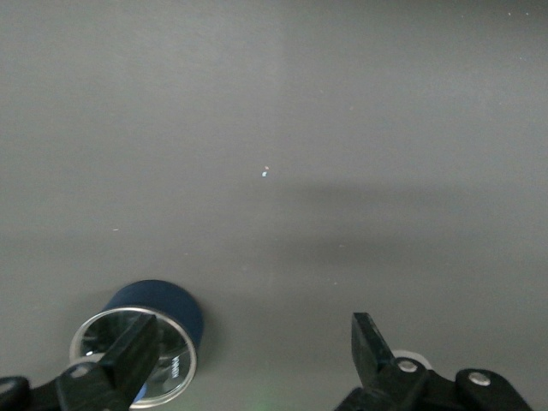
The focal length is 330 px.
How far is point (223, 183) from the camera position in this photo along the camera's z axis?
483 mm

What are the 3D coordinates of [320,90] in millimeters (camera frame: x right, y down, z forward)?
(59, -161, 448)

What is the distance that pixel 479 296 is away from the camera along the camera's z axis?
550 mm

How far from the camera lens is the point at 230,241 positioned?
1.671ft

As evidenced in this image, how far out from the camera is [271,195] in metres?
0.49

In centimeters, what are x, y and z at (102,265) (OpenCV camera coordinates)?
(-27.3, 8.7, 51.6)

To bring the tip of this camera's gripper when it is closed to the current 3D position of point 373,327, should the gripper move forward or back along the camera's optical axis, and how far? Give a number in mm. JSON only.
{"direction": "back", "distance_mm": 31}

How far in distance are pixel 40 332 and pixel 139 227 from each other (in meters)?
0.26

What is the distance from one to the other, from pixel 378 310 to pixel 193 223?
1.098 ft

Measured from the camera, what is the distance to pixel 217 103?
1.477 ft

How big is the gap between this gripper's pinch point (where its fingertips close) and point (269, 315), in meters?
0.40

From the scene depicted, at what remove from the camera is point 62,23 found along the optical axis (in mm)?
417

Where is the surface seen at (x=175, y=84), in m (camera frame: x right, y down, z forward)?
(-0.135, -0.167, 0.441)

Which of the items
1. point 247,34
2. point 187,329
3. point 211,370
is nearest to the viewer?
point 247,34

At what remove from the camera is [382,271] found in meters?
0.53

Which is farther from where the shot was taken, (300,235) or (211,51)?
(300,235)

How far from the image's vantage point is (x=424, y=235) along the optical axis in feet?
1.69

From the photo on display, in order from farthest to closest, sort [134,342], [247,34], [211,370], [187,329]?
[211,370]
[187,329]
[247,34]
[134,342]

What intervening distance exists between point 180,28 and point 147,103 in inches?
4.12

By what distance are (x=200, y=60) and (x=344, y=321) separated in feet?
1.50

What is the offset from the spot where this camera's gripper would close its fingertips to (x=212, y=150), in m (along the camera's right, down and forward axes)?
(-0.080, -0.145, 0.304)

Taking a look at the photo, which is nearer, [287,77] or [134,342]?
[134,342]

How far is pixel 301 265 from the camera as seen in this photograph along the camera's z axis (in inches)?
20.66

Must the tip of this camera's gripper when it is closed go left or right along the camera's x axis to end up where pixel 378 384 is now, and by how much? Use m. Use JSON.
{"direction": "right", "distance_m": 0.040}

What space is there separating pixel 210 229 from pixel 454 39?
42.6 cm

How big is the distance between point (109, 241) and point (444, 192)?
51.4 cm
